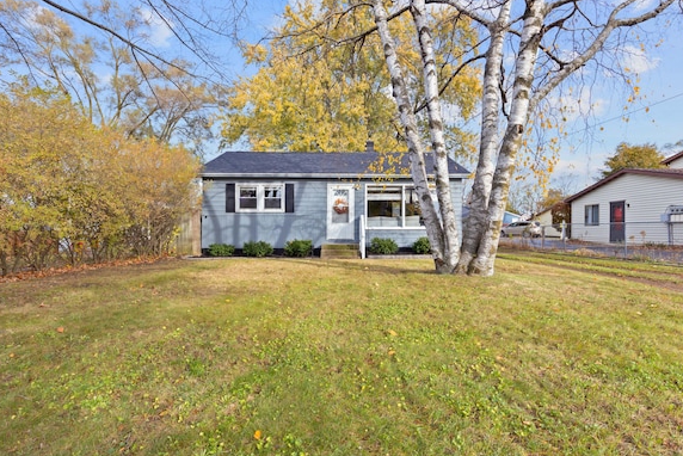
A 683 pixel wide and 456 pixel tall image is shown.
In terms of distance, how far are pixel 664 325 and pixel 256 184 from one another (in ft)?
36.1

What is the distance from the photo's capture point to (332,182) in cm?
1225

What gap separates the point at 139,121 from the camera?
2506 cm

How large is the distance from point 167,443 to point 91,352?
1.73 metres

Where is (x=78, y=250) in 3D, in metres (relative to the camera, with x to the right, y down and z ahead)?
(-6.26, 0.54, 8.35)

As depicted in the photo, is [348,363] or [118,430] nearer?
[118,430]

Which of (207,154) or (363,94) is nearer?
(363,94)

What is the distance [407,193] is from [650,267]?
7.05m

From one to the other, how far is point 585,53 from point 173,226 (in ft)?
36.1

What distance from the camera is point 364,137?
1968 cm

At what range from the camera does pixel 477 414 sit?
226 cm

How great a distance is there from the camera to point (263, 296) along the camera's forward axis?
511 centimetres

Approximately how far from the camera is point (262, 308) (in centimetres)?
449

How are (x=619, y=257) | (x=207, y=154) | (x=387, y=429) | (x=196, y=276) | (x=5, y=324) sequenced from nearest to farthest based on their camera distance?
(x=387, y=429), (x=5, y=324), (x=196, y=276), (x=619, y=257), (x=207, y=154)

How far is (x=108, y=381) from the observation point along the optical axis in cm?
278

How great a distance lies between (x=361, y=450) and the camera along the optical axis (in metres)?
1.97

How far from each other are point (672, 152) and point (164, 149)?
39446 mm

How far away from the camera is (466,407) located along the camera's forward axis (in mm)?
2329

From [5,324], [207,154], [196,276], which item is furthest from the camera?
[207,154]

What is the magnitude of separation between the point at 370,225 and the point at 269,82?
38.1ft

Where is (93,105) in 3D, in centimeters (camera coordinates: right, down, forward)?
(-1642, -810, 2351)

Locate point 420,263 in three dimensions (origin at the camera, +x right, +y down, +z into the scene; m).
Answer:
(2.02, 0.90, 8.66)
